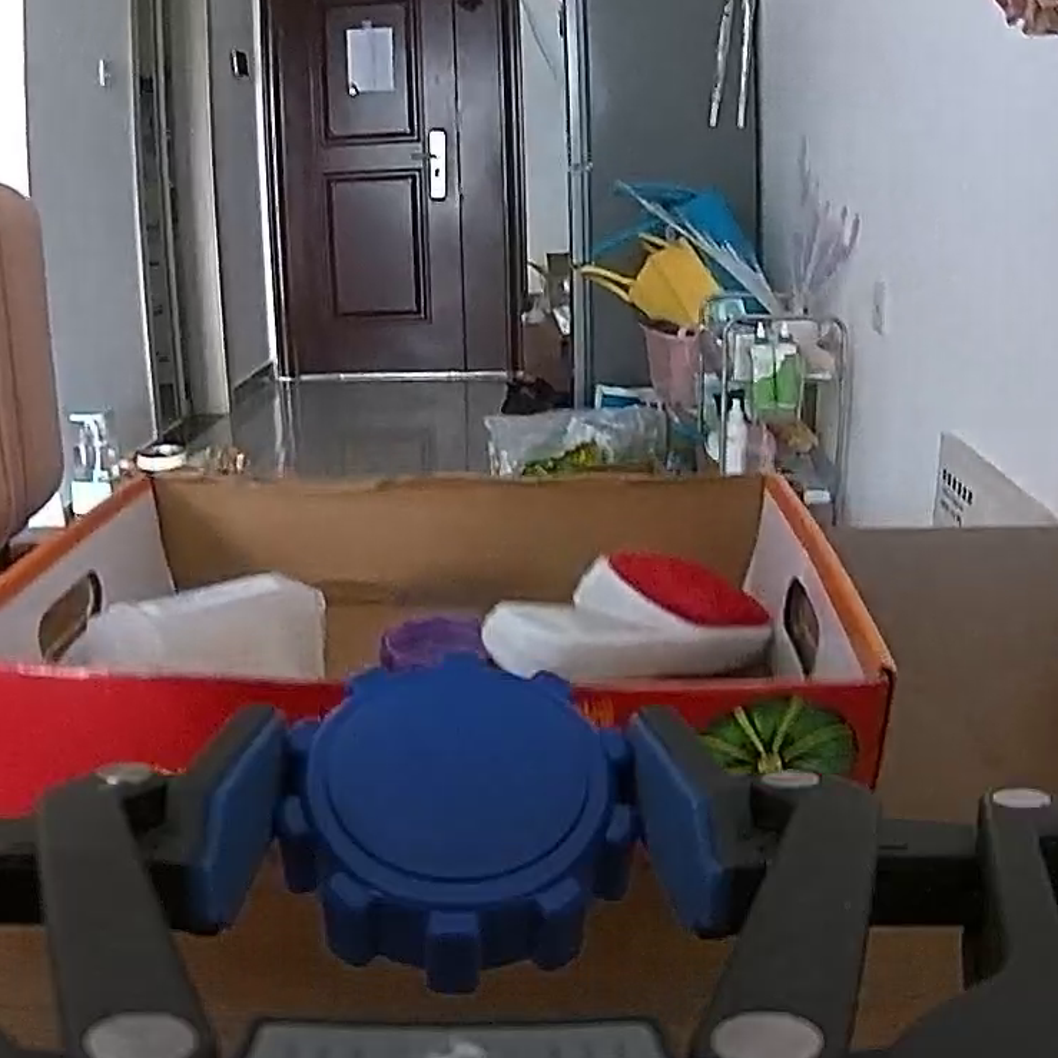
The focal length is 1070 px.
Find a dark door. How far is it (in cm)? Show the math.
Pixel: (391, 148)
Opposite edges: (274, 154), (516, 146)
Size in pixels = sqrt((516 - 274)^2 + (154 - 146)^2) = 242 px
Real size ≈ 110.6 cm
Distance = focal length * real size / size in pixels = 1070 * 110.6 / 242 = 489.0 cm
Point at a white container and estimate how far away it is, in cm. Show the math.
Pixel: (226, 624)
Opposite edges: (89, 622), (325, 628)
Size in pixels = sqrt((325 - 89)^2 + (628 - 622)^2) = 236 px
Real size ≈ 9.0 cm
Distance = focal length * real size / size in pixels = 1070 * 9.0 / 236 = 40.8 cm
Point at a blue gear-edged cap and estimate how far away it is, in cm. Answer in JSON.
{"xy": [451, 826], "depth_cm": 12.6}
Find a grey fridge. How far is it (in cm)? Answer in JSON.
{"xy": [657, 118], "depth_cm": 290.5}
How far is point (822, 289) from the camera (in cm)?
223.5
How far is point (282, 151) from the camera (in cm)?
469.5
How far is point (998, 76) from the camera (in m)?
1.198
